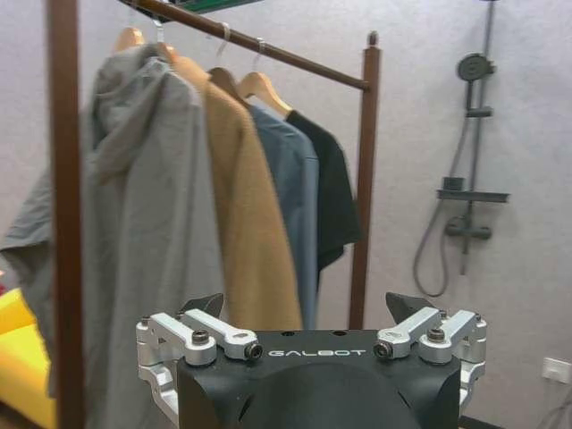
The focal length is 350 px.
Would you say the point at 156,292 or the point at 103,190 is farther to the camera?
the point at 103,190

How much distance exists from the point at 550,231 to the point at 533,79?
2.160 feet

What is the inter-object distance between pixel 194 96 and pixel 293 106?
1.658m

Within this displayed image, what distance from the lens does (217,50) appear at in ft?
7.306

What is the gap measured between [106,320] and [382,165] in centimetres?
151.1

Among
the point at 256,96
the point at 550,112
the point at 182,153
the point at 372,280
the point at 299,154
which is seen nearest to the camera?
the point at 182,153

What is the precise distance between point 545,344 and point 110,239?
1780mm

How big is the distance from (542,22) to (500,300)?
1.208 metres

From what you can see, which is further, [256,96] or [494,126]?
[494,126]

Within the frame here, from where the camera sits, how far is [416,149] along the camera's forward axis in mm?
1730

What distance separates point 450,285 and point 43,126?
7.334ft

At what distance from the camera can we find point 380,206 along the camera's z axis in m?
1.822

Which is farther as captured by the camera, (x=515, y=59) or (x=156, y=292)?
(x=515, y=59)

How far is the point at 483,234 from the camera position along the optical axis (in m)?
1.580

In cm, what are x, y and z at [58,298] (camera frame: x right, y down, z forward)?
(-33.8, 11.7, 51.9)

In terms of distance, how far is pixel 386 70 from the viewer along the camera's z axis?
1768 mm

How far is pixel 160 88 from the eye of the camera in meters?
0.463

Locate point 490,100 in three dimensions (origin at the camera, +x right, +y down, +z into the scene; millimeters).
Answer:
(918, -535, 1571)

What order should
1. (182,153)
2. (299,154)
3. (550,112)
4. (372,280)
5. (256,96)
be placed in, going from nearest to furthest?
(182,153)
(299,154)
(256,96)
(550,112)
(372,280)

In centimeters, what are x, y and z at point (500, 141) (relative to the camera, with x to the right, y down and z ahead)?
(95.6, -34.8, 156.2)

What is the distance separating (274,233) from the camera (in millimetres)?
489

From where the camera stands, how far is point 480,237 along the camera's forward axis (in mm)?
1590

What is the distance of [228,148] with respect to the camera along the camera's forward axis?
48.0 centimetres
